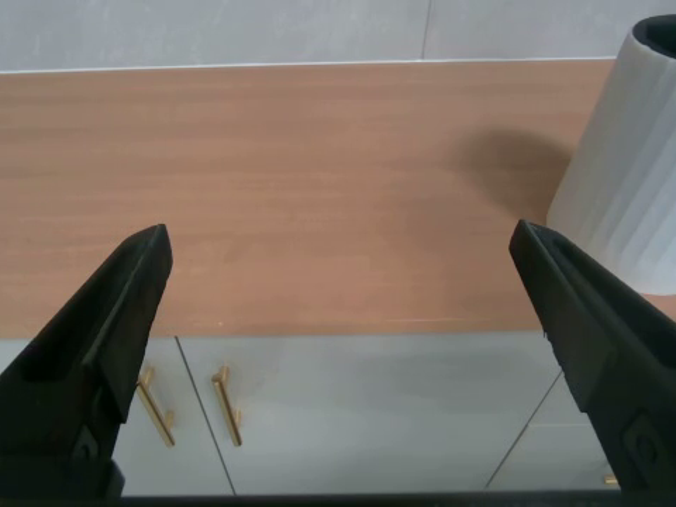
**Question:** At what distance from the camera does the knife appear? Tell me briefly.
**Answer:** This photo doesn't show any knife.

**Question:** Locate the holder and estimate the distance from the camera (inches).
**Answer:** (669, 155), 14.2 inches

